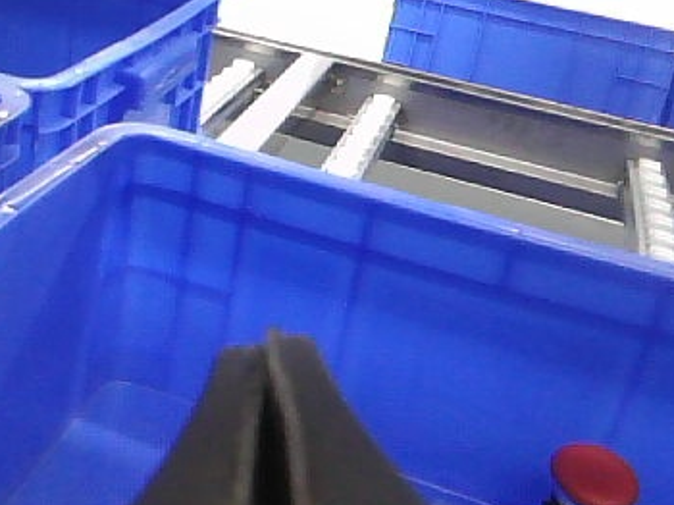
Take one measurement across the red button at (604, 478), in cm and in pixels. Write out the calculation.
Physical span: about 3.5 cm
Edge pixels: (555, 478), (636, 478)
Span in pixels = 636 - 555 = 81 px
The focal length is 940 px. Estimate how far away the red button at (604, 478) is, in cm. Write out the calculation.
Distance = focal length * physical span / span in pixels = 940 * 3.5 / 81 = 40.6 cm
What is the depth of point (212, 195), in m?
0.470
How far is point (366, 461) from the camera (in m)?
0.085
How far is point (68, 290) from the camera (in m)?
0.451
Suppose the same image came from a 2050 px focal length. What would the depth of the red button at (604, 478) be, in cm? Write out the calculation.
Distance = focal length * physical span / span in pixels = 2050 * 3.5 / 81 = 88.6 cm
